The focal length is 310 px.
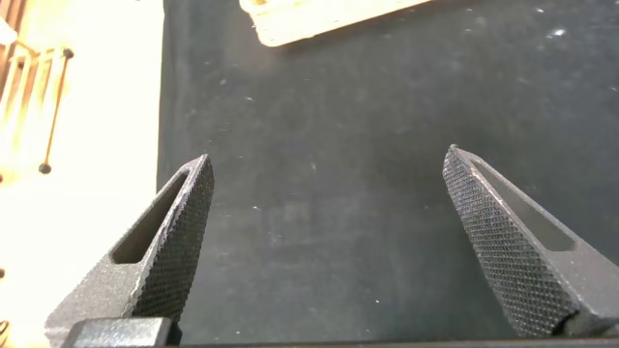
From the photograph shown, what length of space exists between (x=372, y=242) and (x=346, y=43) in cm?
26.7

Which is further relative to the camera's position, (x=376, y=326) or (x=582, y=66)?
(x=582, y=66)

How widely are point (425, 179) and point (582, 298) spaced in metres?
0.289

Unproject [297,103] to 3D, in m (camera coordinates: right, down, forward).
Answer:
(-0.008, -0.091, 0.415)

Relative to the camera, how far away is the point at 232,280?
36.3 centimetres

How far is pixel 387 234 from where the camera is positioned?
0.334 meters

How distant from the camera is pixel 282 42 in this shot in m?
0.448

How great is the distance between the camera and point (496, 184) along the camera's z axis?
0.094 meters

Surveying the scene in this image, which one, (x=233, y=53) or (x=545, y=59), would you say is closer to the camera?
(x=545, y=59)

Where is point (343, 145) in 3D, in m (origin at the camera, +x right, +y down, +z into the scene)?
(0.049, -0.033, 0.379)

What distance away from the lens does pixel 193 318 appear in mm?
361

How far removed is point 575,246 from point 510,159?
0.294 m

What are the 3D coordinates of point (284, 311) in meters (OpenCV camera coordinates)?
(-0.020, 0.150, 0.337)

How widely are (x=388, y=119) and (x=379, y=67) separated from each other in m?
0.076

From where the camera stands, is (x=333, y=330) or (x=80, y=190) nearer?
(x=333, y=330)

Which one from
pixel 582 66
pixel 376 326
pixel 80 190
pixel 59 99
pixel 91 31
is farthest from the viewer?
pixel 91 31

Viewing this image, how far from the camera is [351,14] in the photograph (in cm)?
41.7

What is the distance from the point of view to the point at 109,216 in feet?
1.450

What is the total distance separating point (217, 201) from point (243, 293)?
0.118 meters

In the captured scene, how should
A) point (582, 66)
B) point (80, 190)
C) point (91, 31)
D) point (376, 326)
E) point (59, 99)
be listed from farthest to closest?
1. point (91, 31)
2. point (59, 99)
3. point (80, 190)
4. point (582, 66)
5. point (376, 326)

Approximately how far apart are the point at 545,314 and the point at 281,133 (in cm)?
35.5

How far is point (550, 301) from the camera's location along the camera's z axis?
0.070 m

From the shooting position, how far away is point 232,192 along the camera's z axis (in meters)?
0.399
